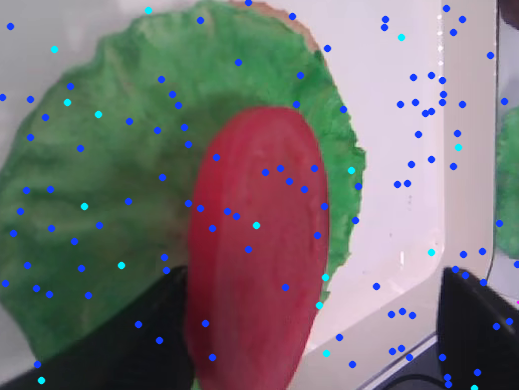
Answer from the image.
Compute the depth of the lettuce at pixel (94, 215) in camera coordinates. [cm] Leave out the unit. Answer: 12.7
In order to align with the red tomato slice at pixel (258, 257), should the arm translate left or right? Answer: left
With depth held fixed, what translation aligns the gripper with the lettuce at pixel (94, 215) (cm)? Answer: left by 5.8, up by 1.3
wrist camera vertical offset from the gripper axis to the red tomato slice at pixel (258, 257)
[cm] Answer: up by 1.0
